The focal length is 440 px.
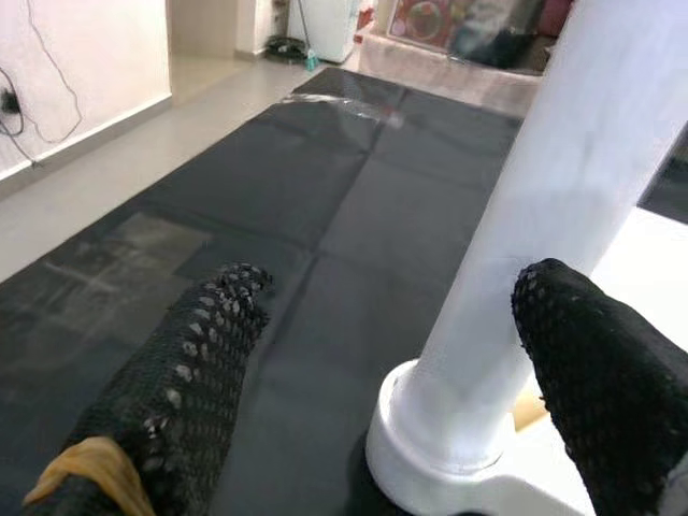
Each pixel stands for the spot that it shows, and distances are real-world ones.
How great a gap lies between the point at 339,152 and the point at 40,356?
30.8 centimetres

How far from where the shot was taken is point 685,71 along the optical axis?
8.4 centimetres

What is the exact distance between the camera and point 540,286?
3.45 inches

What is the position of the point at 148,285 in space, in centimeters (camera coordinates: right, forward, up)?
(-10.1, 22.4, -1.8)

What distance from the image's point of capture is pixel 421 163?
44.5 cm

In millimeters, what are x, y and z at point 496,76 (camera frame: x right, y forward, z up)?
(384, 1088, 439)

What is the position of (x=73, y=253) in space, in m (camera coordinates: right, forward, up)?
(-0.145, 0.232, -0.001)

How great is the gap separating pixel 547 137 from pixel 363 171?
0.307 metres

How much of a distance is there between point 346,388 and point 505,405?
0.259 feet

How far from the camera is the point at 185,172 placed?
329 millimetres

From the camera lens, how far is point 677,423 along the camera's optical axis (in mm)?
56

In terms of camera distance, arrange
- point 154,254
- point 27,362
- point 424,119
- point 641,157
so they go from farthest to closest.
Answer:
point 424,119
point 154,254
point 27,362
point 641,157

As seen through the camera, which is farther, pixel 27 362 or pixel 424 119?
pixel 424 119

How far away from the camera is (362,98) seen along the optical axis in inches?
23.88

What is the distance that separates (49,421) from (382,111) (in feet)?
1.679

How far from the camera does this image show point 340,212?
327 mm

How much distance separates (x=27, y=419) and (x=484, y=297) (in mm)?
163

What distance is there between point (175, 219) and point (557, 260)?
9.46 inches

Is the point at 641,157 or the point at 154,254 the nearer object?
the point at 641,157

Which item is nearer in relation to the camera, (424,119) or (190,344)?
(190,344)

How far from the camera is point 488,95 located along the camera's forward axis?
3.647 ft

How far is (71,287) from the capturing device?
21.2 centimetres

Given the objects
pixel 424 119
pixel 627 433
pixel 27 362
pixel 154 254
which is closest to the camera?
pixel 627 433
